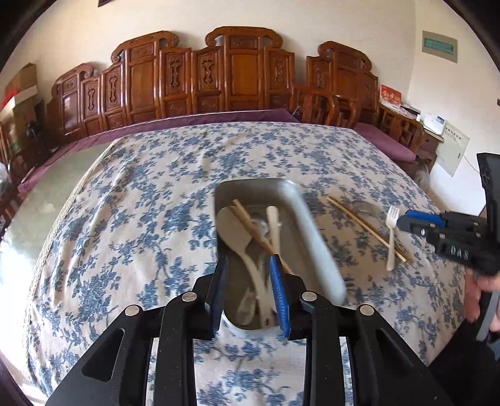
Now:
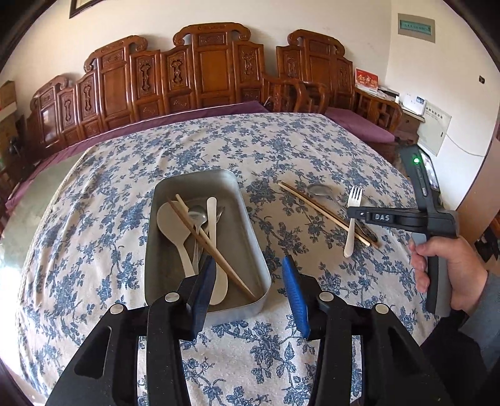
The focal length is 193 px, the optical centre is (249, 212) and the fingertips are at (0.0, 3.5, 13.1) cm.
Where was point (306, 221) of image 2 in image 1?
[354, 235]
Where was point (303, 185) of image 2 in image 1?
[348, 200]
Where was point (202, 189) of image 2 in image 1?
[260, 196]
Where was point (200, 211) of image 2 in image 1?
[259, 219]
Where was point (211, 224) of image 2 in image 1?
[274, 233]
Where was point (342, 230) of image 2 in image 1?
[383, 246]
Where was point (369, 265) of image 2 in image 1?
[405, 279]
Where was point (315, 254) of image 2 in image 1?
[364, 267]
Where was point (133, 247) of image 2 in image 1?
[183, 251]
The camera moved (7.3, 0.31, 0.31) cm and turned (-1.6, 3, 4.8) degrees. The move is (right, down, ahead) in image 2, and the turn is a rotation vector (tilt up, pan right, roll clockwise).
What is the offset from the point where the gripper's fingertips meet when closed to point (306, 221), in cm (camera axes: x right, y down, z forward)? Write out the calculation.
In image 1: (354, 235)
Lens distortion: too large to triangulate
Estimated depth ≈ 29.3 cm
Right of the camera ≈ 8.9 cm
Down from the camera ≈ 1.4 cm
From the fingertips = (right, down, depth) - fingertips = (8.9, 1.4, 29.3) - (0.0, 3.5, 13.1) = (8.9, -2.1, 16.2) cm
Would closing now pinch that exact spot? no
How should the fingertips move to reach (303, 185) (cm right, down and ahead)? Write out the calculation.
In image 1: (348, 200)
Lens distortion: too large to triangulate
Estimated depth ≈ 35.7 cm
Right of the camera ≈ 10.2 cm
Down from the camera ≈ -5.2 cm
From the fingertips = (right, down, depth) - fingertips = (10.2, -5.2, 35.7) - (0.0, 3.5, 13.1) = (10.2, -8.7, 22.6) cm
Would closing now pinch that exact spot? no
